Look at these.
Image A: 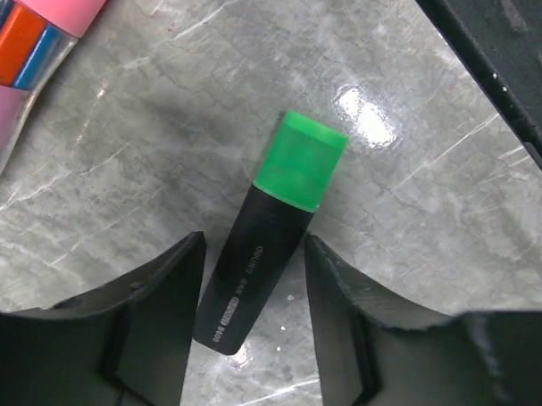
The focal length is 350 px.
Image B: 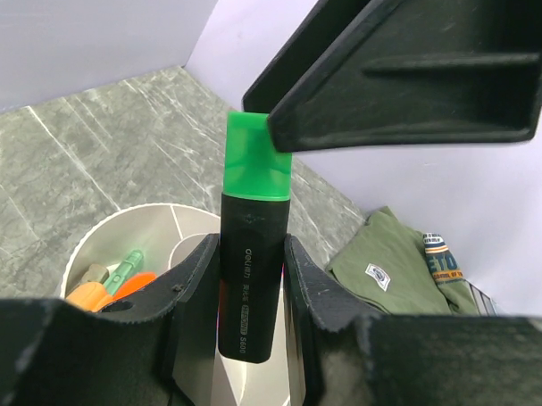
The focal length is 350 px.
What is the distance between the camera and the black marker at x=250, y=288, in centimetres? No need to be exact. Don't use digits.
Thirteen centimetres
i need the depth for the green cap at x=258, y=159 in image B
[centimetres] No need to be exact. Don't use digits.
Twelve centimetres
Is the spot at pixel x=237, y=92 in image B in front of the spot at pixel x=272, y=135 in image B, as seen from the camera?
No
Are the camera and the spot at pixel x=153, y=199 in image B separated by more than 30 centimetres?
Yes
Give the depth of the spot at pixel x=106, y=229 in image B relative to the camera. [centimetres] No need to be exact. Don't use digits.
Twenty-one centimetres
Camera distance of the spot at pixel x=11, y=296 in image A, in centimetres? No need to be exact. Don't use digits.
Sixteen centimetres
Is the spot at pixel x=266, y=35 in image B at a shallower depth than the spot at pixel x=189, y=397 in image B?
No
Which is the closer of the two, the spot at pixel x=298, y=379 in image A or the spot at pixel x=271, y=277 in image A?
The spot at pixel x=271, y=277 in image A
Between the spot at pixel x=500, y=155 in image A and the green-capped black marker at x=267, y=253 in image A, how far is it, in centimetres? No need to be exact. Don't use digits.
Eleven centimetres
